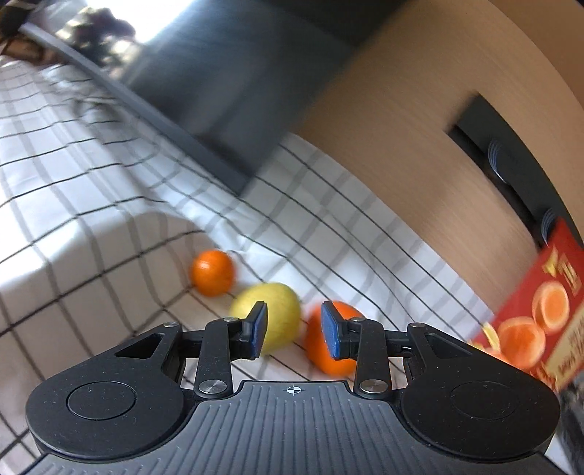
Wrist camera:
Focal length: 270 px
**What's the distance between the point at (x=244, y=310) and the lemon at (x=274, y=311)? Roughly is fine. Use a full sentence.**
Measured point to point, the point at (x=244, y=310) and the lemon at (x=274, y=311) are 1 in apart.

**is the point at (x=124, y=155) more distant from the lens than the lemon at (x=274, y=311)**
yes

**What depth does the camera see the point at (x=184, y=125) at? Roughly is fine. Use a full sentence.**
The point at (x=184, y=125) appears at a camera distance of 9 in.

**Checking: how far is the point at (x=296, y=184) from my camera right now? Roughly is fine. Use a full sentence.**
The point at (x=296, y=184) is at a depth of 13 in.

